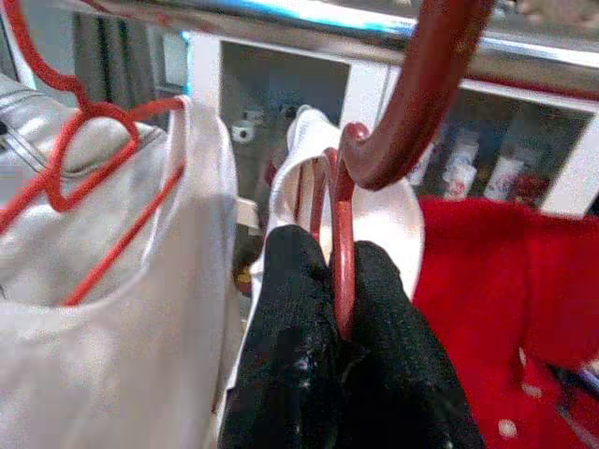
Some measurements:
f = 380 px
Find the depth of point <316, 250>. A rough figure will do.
0.08 m.
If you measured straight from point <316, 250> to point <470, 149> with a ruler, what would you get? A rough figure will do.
0.68 m.
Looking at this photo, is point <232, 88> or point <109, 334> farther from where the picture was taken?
Point <232, 88>.
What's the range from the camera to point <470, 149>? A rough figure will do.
0.67 m.
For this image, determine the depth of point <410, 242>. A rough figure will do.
0.15 m.
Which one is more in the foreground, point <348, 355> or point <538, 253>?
Point <348, 355>.
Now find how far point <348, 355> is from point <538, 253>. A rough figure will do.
0.19 m.
